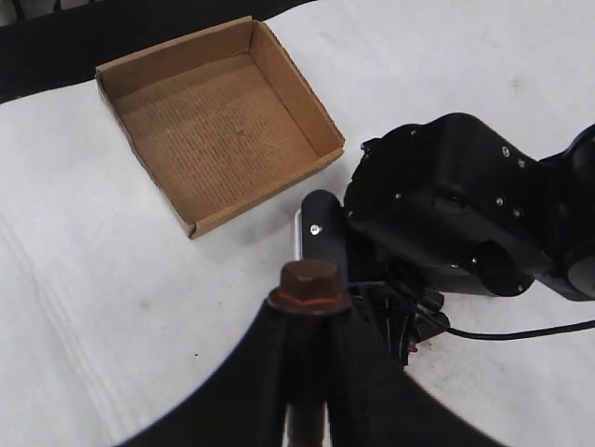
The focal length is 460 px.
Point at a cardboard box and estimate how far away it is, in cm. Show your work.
Position in the image: (219, 129)
Opposite edges: (177, 38), (268, 197)
Size in pixels = sqrt((268 - 177)^2 + (197 - 38)^2) = 183 px
True size: about 15.8 cm
Depth = focal length * true size / size in pixels = 460 * 15.8 / 183 = 39.7 cm
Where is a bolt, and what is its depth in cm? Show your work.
Position in the image: (310, 284)
Opposite edges: (277, 287), (342, 287)
Size in pixels = 342 - 277 = 65 px
True size: about 1.6 cm
Depth = focal length * true size / size in pixels = 460 * 1.6 / 65 = 11.3 cm
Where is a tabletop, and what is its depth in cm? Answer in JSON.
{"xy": [111, 306], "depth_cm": 34.3}
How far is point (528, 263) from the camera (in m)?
0.228
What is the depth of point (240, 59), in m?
0.455
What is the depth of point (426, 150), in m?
0.222
